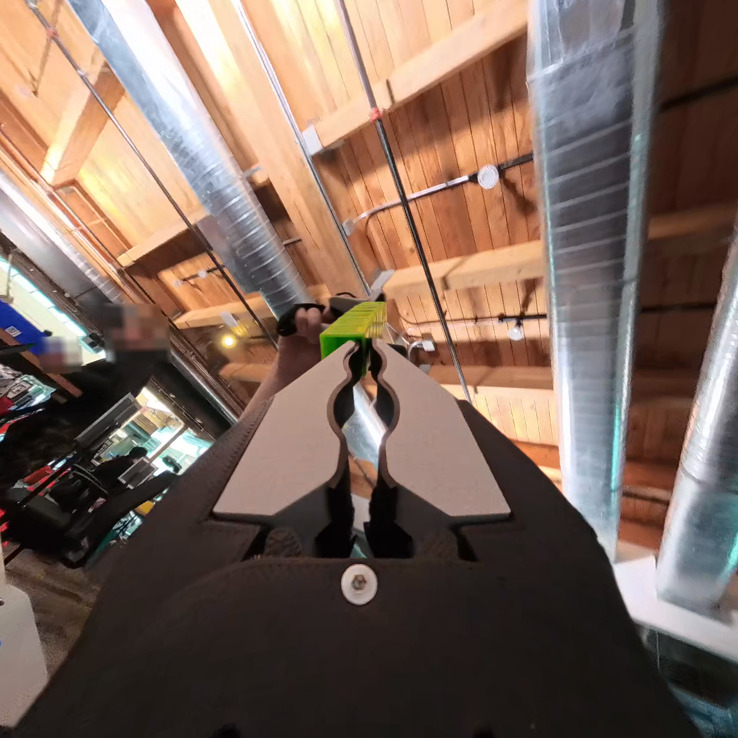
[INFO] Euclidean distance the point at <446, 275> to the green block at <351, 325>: 8.4 feet
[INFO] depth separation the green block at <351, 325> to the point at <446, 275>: 7.8 feet
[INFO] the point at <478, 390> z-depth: 10.5 feet
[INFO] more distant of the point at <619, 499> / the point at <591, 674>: The point at <619, 499>
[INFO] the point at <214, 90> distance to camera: 8.8 feet
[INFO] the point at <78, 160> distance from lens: 13.3 feet
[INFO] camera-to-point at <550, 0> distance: 3.8 feet
